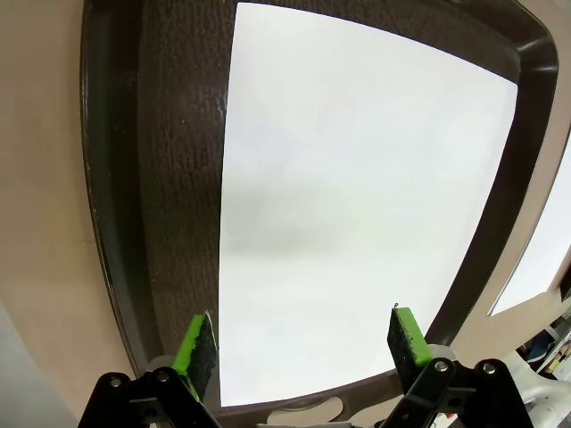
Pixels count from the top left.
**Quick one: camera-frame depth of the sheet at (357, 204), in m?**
0.185 meters

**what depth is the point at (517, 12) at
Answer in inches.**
5.2 inches

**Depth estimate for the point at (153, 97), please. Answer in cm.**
12.3 centimeters

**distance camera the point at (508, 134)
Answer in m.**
0.202 meters

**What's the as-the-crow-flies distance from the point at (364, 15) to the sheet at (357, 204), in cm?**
10.5 centimeters

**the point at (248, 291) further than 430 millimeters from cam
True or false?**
false

